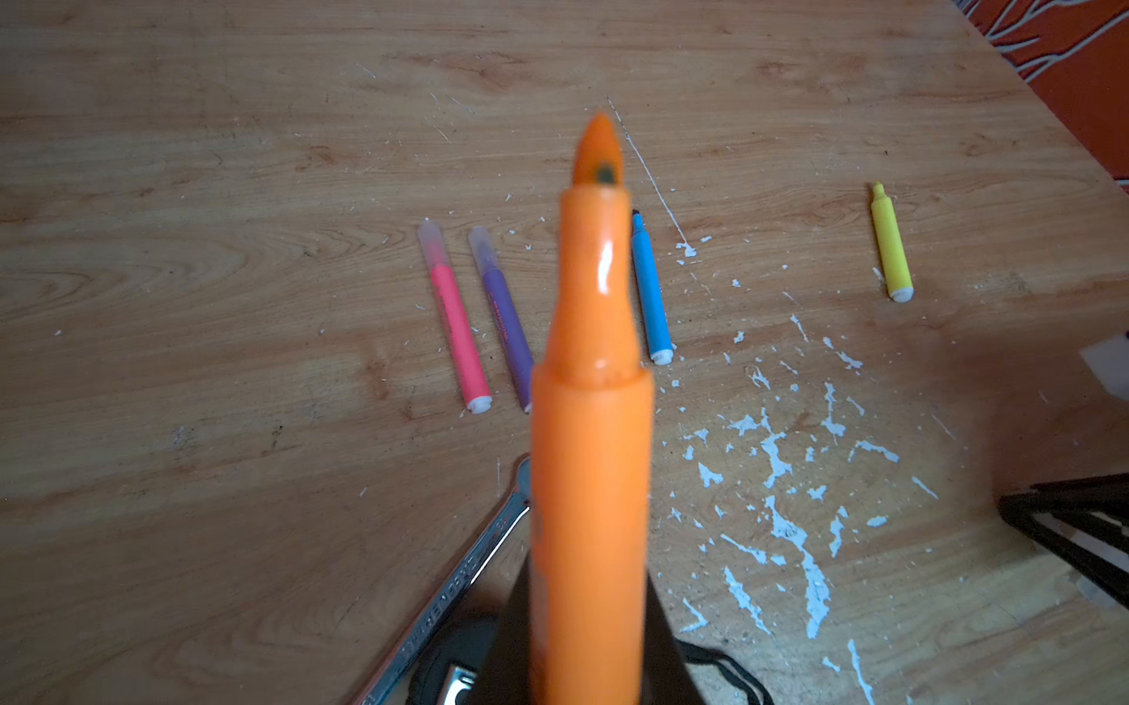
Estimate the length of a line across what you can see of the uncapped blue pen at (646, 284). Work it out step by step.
Real size ≈ 11.3 cm
Edge pixels: (632, 219), (664, 365)
Apparent size = √((664 - 632)² + (365 - 219)²) = 149 px
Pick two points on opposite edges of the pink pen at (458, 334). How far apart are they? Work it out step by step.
Real size ≈ 13.6 cm
Edge pixels: (426, 220), (481, 412)
Apparent size = √((481 - 426)² + (412 - 220)²) = 200 px
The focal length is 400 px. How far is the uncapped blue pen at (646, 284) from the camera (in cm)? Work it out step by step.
Distance from the camera = focal length · real size / apparent size = 400 · 11.3 / 149 = 30.3 cm
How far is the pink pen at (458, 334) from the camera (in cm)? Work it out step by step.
Distance from the camera = focal length · real size / apparent size = 400 · 13.6 / 200 = 27.2 cm
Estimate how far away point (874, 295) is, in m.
0.329
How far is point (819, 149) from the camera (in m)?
0.394
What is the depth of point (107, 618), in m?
0.186
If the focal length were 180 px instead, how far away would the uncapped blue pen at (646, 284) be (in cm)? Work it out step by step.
Distance from the camera = focal length · real size / apparent size = 180 · 11.3 / 149 = 13.7 cm
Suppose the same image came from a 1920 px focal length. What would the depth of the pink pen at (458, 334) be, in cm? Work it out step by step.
Distance from the camera = focal length · real size / apparent size = 1920 · 13.6 / 200 = 130.6 cm
